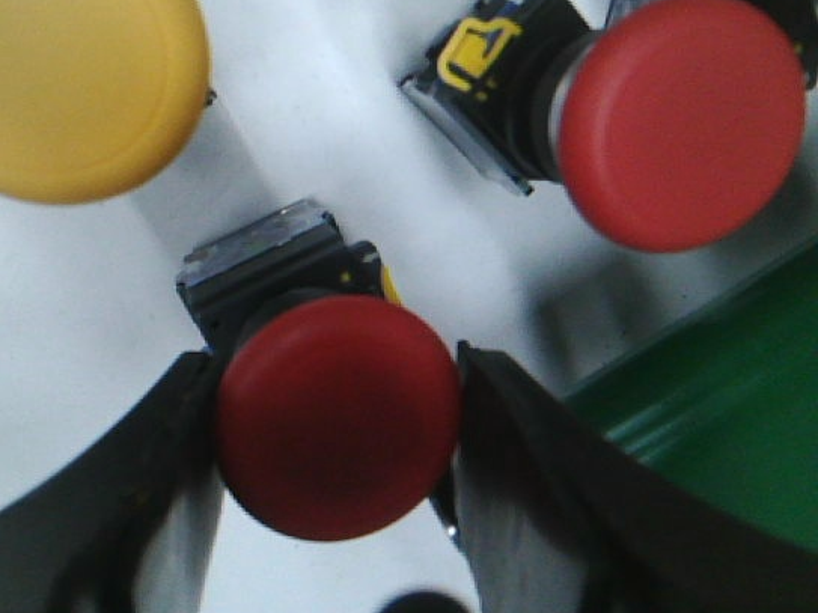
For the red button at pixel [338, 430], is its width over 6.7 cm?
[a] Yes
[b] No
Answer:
[b]
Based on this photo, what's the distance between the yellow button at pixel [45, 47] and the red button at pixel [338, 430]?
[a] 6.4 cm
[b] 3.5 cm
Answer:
[a]
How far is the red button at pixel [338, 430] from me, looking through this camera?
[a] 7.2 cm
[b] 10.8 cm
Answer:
[b]
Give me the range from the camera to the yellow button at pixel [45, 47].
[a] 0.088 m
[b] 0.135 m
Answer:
[a]
